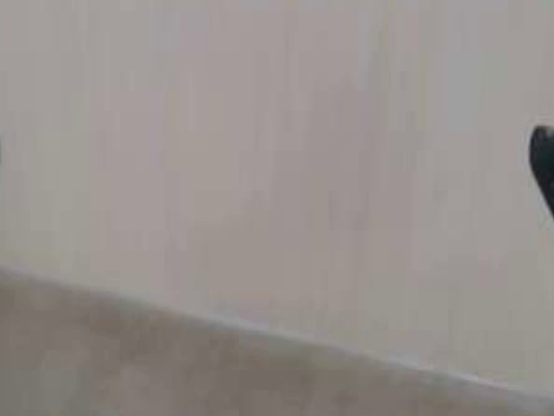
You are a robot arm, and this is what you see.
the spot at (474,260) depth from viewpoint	69.4 centimetres
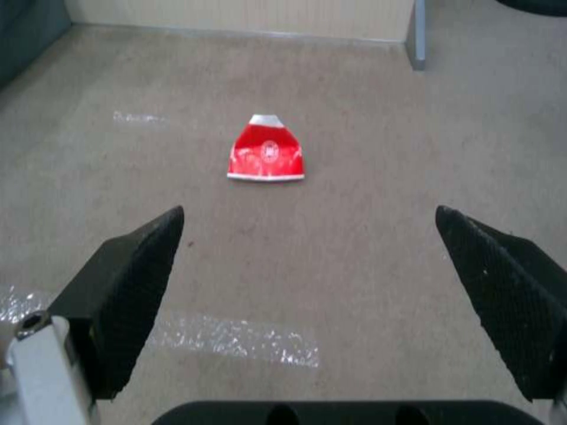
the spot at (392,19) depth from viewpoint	93.3 centimetres
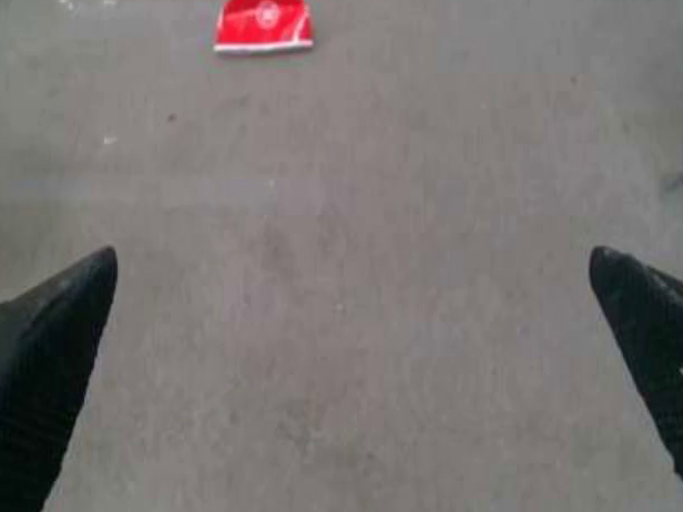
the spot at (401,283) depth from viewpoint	59.5 centimetres
